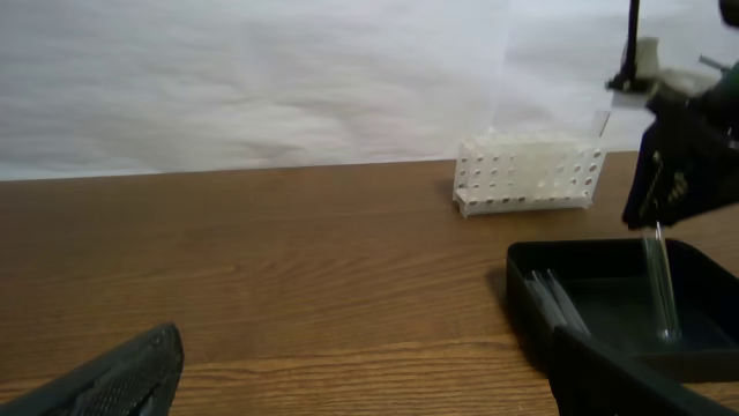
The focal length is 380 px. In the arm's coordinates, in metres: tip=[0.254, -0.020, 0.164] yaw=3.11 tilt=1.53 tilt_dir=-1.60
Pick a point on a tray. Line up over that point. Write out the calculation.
Tray: pixel (601, 290)
Going straight down, the gripper lands: below the image
Error right in the image ≈ 0.217 m
Error up in the image ≈ 0.225 m
Image right, in the arm's axes = (cos(yaw), sin(yaw)) = (cos(3.11), sin(3.11)) = (-1.000, 0.032)
Image up, in the arm's axes = (-sin(yaw), cos(yaw)) = (-0.032, -1.000)
Move = error right × image right + error up × image up = 0.217 × (-1.000, 0.032) + 0.225 × (-0.032, -1.000) = (-0.224, -0.218) m
New position = tip + move = (0.254, -0.020) + (-0.224, -0.218) = (0.030, -0.238) m
Length of the move = √((-0.224)² + (-0.218)²) = 0.313 m
Lined up to begin with (within 0.02 m)? 0.313 ≥ 0.02, so no
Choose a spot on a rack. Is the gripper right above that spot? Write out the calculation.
Rack: pixel (530, 173)
Going straight down, the gripper lands: below the image
Error right in the image ≈ 0.186 m
Error up in the image ≈ 0.377 m
Image right, in the arm's axes = (cos(yaw), sin(yaw)) = (cos(3.11), sin(3.11)) = (-1.000, 0.032)
Image up, in the arm's axes = (-sin(yaw), cos(yaw)) = (-0.032, -1.000)
Move = error right × image right + error up × image up = 0.186 × (-1.000, 0.032) + 0.377 × (-0.032, -1.000) = (-0.198, -0.371) m
New position = tip + move = (0.254, -0.020) + (-0.198, -0.371) = (0.056, -0.391) m
Length of the move = √((-0.198)² + (-0.371)²) = 0.421 m
Lined up (within 0.02 m)? 0.421 ≥ 0.02, so no
